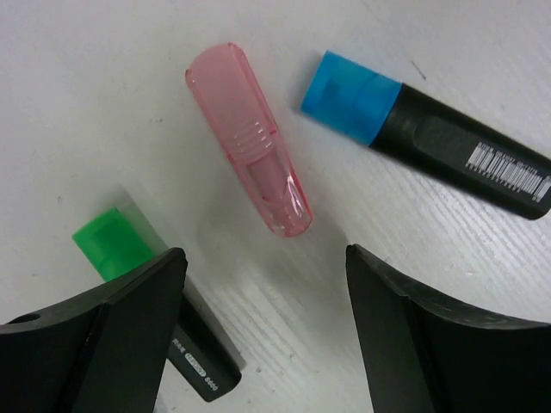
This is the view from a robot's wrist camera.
- From this photo, how wide is the pink cap at (220,79)?
- Probably around 2.5 cm.
- Please give distance of the pink cap at (220,79) from the blue-capped black marker at (381,112).
- approx 6.8 cm
- I'd like the distance from the camera to the pink cap at (220,79).
- Somewhere near 14.5 cm.
